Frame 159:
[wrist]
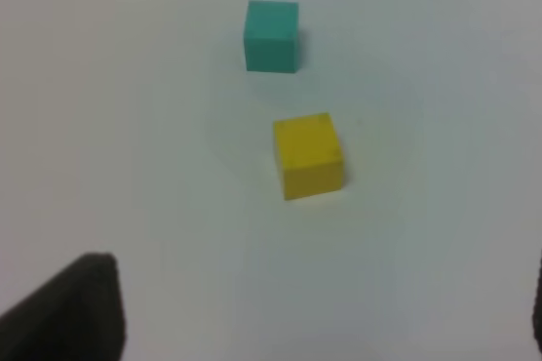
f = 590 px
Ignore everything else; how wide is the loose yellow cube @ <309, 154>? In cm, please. about 4.4 cm
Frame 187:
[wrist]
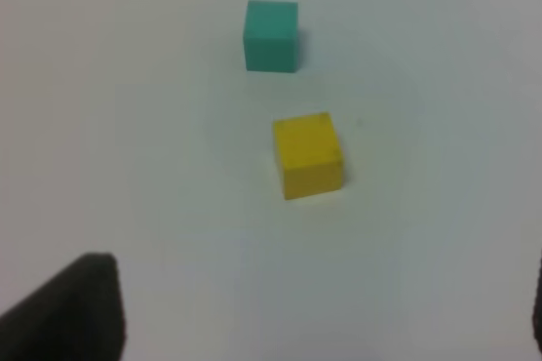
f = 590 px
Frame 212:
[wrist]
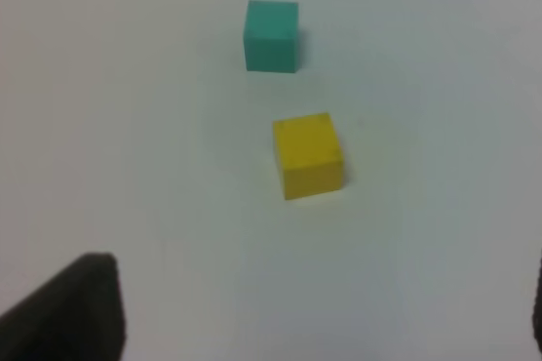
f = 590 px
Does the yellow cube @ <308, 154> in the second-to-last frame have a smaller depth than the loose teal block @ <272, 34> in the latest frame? yep
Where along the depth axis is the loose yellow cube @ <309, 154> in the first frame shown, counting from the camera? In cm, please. about 39.6 cm
